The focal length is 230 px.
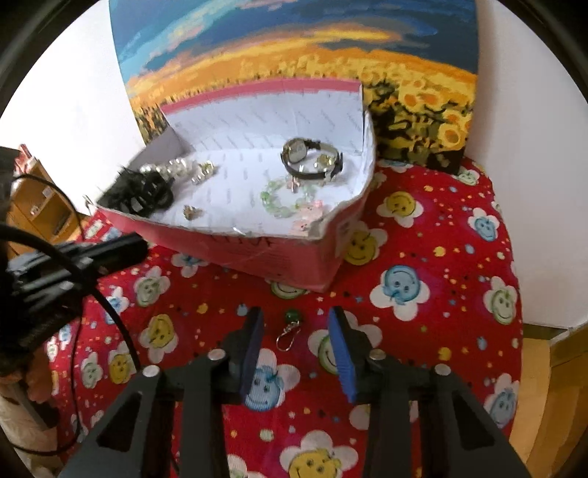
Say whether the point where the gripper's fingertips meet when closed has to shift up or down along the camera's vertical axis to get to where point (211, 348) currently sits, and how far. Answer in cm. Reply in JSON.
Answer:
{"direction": "down", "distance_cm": 2.4}

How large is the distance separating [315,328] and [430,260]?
93 millimetres

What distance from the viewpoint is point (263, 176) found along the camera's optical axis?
0.704ft

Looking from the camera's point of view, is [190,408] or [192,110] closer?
[190,408]

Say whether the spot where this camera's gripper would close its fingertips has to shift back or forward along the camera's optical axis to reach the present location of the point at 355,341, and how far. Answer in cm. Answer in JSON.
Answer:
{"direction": "back", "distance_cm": 4.5}

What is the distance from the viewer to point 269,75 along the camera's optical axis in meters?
0.182

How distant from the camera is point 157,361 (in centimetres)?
12.6

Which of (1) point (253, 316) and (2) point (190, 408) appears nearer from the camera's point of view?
(2) point (190, 408)

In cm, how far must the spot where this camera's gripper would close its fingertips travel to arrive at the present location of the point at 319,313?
1.4

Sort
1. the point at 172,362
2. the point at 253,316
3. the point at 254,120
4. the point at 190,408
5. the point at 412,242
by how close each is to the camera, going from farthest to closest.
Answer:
1. the point at 254,120
2. the point at 412,242
3. the point at 172,362
4. the point at 253,316
5. the point at 190,408

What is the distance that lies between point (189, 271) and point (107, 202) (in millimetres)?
160

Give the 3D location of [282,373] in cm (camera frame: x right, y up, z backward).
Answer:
(-0.7, -6.7, -11.6)

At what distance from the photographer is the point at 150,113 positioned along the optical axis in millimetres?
255

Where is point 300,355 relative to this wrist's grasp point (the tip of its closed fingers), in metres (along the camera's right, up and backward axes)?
(0.002, -0.021, 0.009)

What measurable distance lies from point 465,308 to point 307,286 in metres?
0.108

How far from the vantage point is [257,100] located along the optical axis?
0.639 ft

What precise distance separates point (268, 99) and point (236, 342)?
0.728ft

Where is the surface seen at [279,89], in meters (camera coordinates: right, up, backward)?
(-0.016, 0.161, -0.176)

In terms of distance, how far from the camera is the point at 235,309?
0.142 m

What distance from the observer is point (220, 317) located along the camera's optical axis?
14.1cm

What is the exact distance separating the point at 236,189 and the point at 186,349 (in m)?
0.151

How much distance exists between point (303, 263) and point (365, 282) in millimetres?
48

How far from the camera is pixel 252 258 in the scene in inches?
5.01

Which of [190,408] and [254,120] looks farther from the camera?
[254,120]

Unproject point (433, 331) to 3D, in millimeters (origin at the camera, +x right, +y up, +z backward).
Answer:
(83, -46, -112)

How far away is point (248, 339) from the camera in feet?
0.282

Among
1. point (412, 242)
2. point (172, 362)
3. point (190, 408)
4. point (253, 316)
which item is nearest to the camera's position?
point (190, 408)
